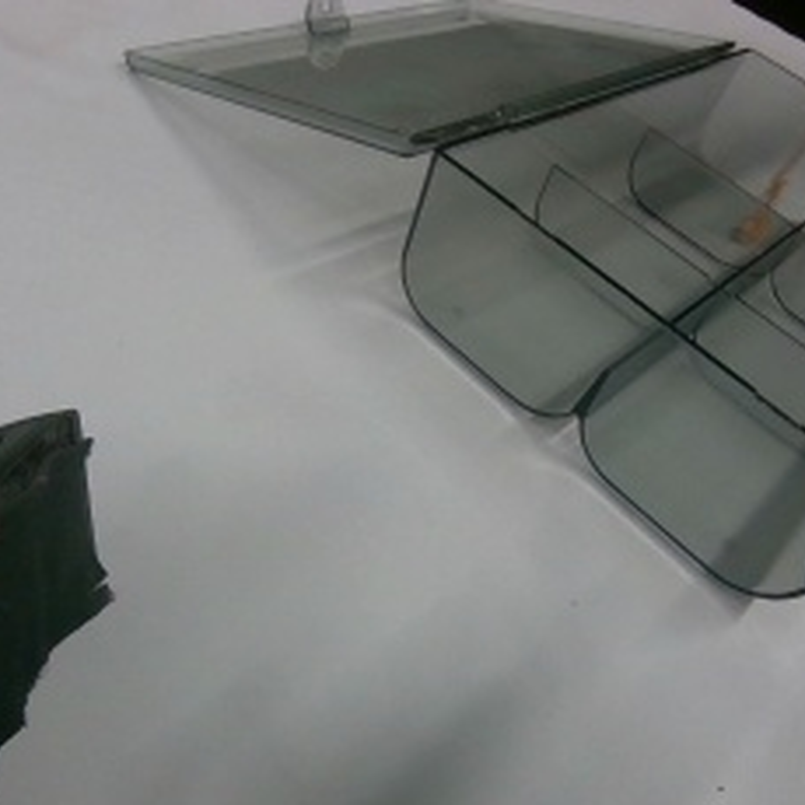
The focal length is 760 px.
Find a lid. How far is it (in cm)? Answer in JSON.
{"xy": [460, 57], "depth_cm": 30.9}
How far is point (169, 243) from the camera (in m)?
0.197
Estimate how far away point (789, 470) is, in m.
0.147
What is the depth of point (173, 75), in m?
0.241
